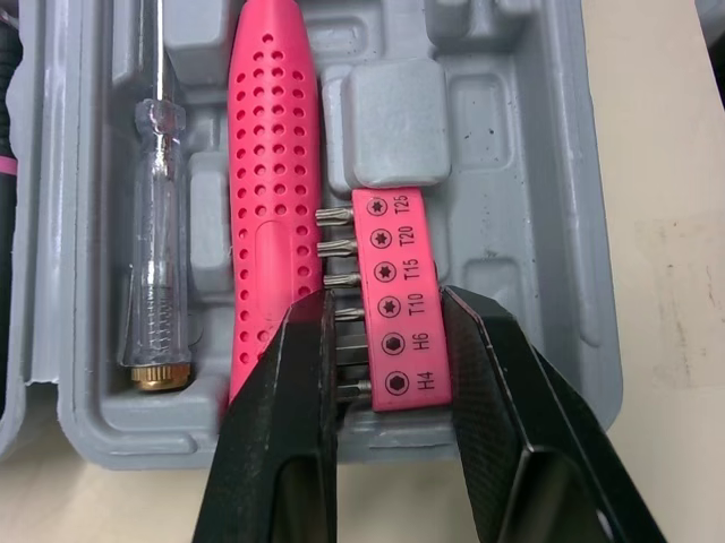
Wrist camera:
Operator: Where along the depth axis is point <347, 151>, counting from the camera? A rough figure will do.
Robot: approx. 101 millimetres
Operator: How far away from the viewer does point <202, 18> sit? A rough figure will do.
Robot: approx. 103 millimetres
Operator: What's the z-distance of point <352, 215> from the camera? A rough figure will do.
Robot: approx. 101 millimetres
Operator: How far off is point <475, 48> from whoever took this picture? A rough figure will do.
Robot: approx. 112 millimetres
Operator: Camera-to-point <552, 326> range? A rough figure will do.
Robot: approx. 103 millimetres
